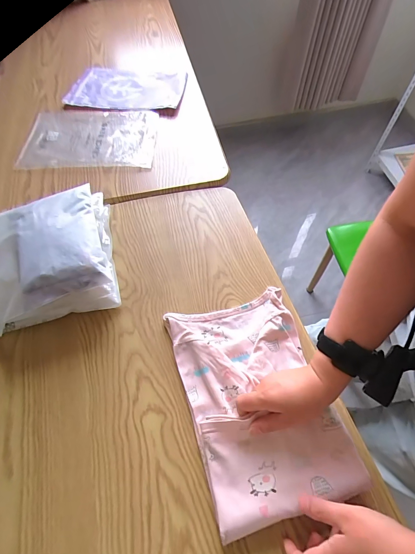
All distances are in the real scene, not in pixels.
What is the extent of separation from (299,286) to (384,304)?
104.8 centimetres

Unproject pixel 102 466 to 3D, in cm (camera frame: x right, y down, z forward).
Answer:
(-14.0, 25.2, 39.0)

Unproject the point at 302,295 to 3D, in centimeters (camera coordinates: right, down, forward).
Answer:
(43.7, 8.6, 133.9)

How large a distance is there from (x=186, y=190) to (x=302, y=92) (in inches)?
61.92

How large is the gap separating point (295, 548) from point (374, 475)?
136mm

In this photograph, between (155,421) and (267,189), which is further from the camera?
(267,189)

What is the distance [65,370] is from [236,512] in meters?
0.307

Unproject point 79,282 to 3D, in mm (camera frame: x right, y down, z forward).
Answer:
(-191, 8, 436)

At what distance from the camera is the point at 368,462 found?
1.274 feet

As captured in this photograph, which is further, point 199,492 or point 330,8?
point 330,8

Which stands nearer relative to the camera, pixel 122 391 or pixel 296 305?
pixel 122 391

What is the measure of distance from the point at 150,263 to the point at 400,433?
0.516 metres

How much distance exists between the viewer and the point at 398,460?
49.1cm

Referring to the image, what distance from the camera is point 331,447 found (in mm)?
367

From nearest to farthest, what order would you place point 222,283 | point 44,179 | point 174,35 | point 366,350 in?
point 366,350, point 222,283, point 44,179, point 174,35

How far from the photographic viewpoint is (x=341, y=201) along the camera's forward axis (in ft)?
5.325

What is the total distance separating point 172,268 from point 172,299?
0.208 ft

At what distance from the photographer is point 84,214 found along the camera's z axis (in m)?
0.496

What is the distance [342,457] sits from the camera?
0.359 m

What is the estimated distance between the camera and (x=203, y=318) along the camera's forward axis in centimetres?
48.8

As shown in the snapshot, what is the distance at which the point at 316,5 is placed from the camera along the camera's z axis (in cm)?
141.1

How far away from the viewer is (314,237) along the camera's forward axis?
149.7 cm

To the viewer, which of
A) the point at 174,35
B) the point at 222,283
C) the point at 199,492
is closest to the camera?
the point at 199,492
